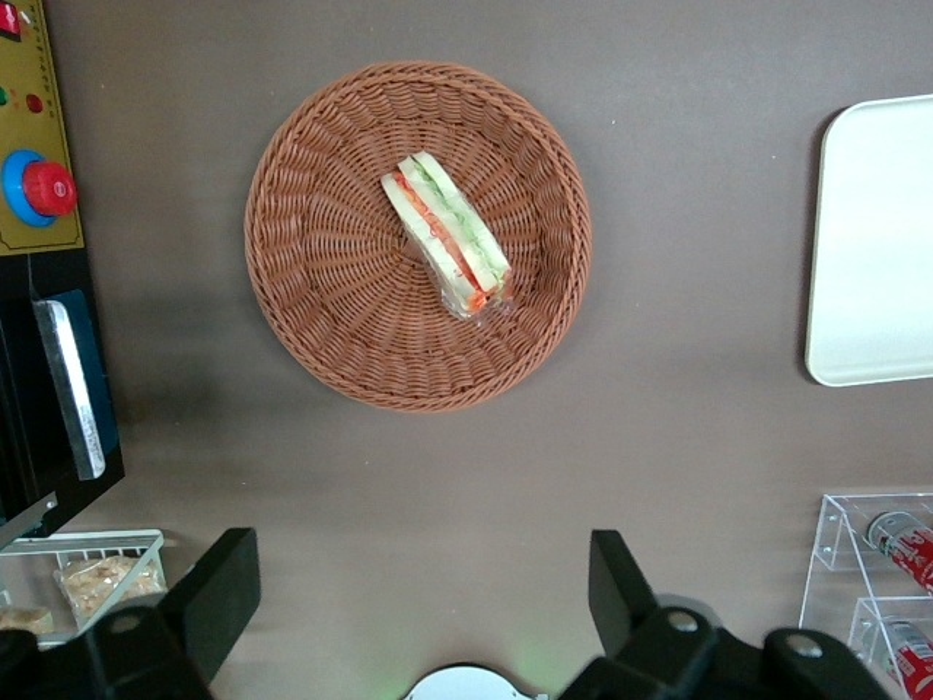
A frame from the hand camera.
Q1. What does the round reddish-brown basket measure across in cm? Tell me briefly.
A1. Something like 29.0 cm.

Q2. As seen in the photo, which lies farther from the camera: the cream tray or the sandwich? Answer in a sentence.
A2. The cream tray is further away.

